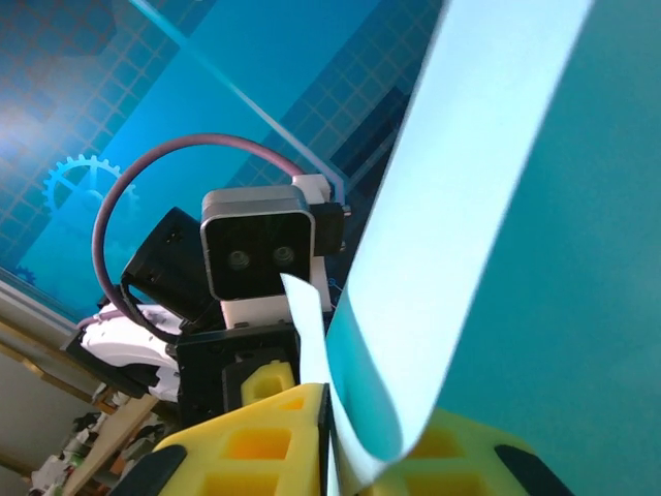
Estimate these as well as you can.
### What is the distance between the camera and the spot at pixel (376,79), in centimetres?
71.1

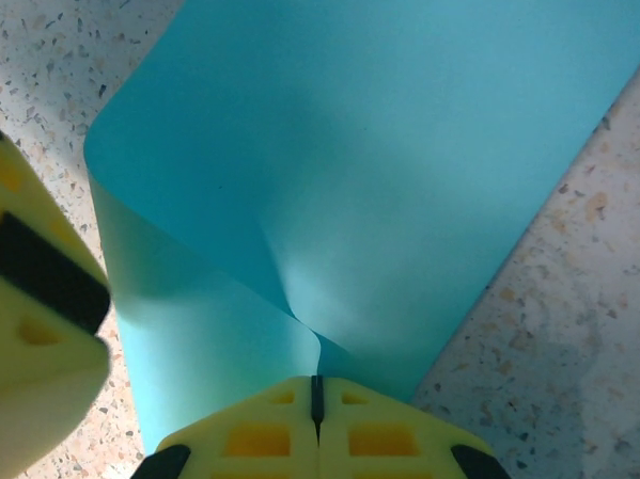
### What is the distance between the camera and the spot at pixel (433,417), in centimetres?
7.0

